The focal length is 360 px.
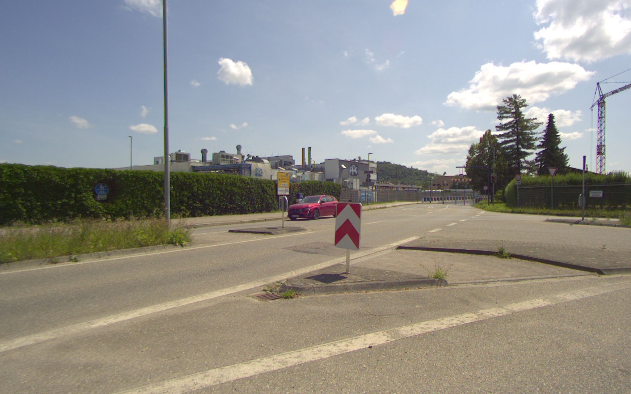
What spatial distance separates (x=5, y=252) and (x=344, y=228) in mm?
6227

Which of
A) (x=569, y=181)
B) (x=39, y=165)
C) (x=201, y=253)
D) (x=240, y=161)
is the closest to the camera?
(x=201, y=253)

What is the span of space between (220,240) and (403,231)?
641 centimetres

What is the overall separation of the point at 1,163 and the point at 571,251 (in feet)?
62.3

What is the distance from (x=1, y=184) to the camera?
1377cm

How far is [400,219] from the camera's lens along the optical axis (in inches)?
696

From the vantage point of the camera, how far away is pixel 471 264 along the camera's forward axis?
6976 mm

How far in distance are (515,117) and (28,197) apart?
70798 mm

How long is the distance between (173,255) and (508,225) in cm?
1273

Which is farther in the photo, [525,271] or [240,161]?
[240,161]

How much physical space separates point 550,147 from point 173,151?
67.0 meters

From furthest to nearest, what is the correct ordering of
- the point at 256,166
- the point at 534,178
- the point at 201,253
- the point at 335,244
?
the point at 256,166 → the point at 534,178 → the point at 201,253 → the point at 335,244

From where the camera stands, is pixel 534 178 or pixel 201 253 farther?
pixel 534 178

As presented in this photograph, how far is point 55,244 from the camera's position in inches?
295

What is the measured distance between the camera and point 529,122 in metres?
64.5

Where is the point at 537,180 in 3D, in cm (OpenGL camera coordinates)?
(1829, 132, -2912)

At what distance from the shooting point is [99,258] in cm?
738

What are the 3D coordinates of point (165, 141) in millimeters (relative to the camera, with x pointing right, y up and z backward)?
(-4244, 1511, -10134)

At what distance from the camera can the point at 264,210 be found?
84.6 ft

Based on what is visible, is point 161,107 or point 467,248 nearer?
point 467,248

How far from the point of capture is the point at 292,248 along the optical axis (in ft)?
29.5

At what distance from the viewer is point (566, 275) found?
20.6 ft

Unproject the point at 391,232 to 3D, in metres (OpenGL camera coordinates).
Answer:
(2.64, -1.20, -12.43)
